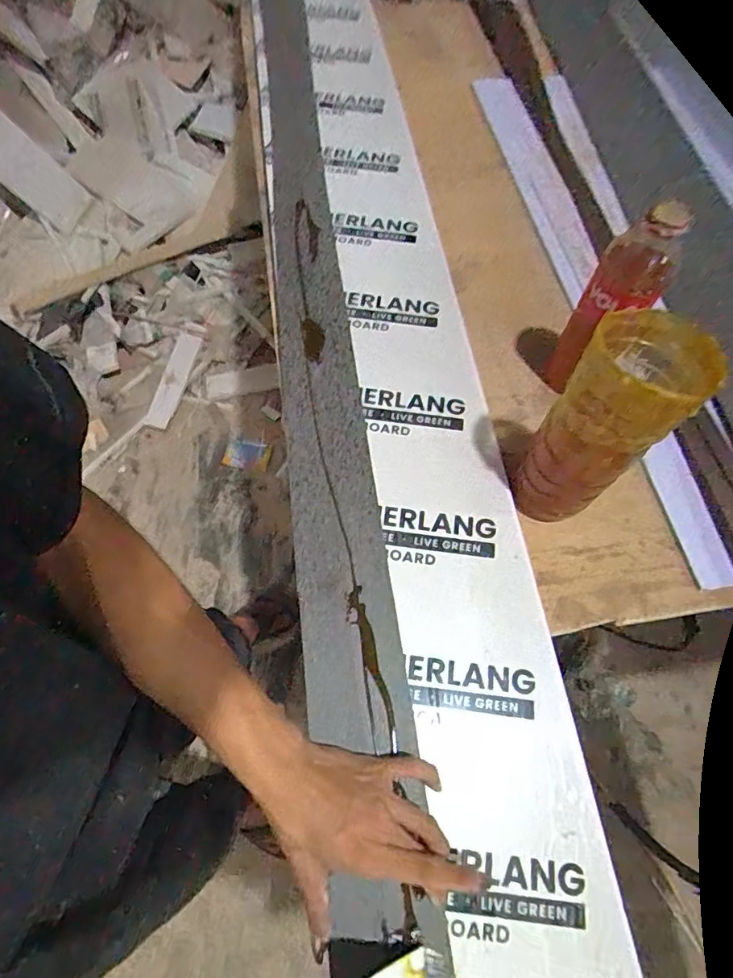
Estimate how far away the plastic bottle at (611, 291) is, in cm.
53.1
